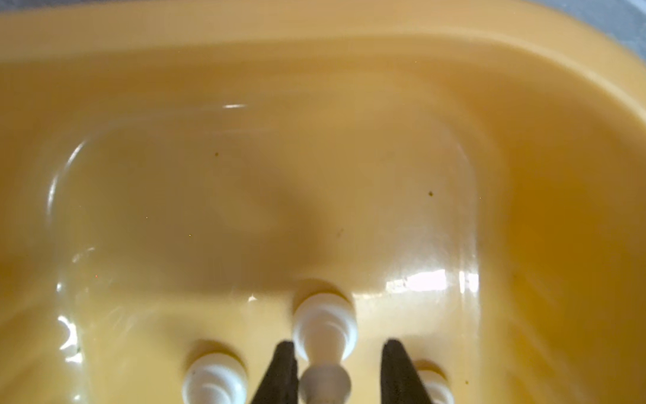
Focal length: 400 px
Question: How far does the camera sit from the point at (60, 327), in metres?
Answer: Roughly 0.136 m.

Question: At what distance from the camera does the point at (360, 116) appear, in metres?
Answer: Roughly 0.111 m.

Question: Is the separation between the point at (138, 215) and the camera under 0.3 m?
Answer: Yes.

Question: distance camera the point at (437, 374)
I need it in metres.
Answer: Roughly 0.136 m.

Question: The point at (88, 217): more than 0.09 m from the lens or not?
Answer: Yes.

Question: Estimate the camera's range to the point at (635, 50). I need it in metres.
Answer: Roughly 0.106 m.

Question: How far is it from the point at (360, 116) over to the point at (437, 374), in metres?
Answer: Roughly 0.082 m.

